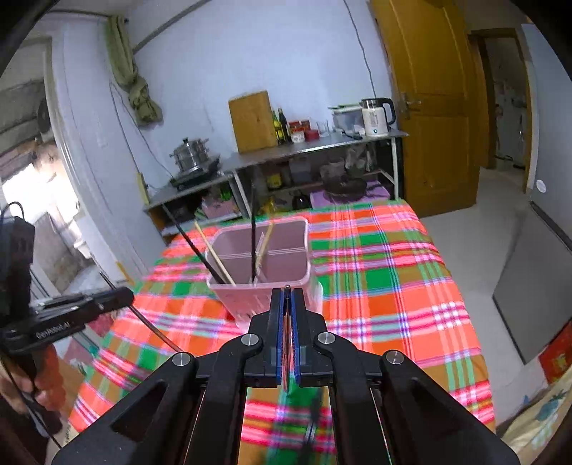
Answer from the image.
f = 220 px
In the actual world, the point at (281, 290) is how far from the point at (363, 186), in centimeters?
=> 143.0 centimeters.
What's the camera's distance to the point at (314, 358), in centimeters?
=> 7.1 centimeters.
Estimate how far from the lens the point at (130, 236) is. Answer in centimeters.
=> 123.2 centimeters.
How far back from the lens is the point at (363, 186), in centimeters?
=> 138.6 centimeters.
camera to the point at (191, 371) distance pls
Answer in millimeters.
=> 62 millimeters.
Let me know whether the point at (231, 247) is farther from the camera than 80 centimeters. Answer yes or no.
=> No.
